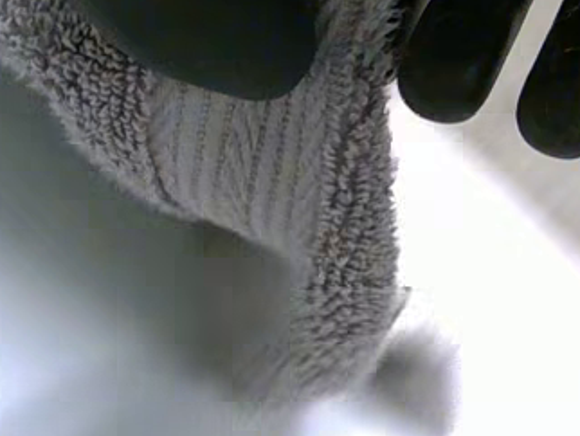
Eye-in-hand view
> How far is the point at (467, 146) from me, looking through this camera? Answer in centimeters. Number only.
66.5
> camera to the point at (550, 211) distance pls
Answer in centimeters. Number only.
64.2
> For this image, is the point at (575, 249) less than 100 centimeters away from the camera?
yes
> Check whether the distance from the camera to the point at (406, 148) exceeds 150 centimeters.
no
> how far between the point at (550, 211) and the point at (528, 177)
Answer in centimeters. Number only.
3.7
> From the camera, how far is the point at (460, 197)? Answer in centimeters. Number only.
61.3
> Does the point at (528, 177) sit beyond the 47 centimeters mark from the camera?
yes
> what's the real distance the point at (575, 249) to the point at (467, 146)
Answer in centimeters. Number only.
13.6
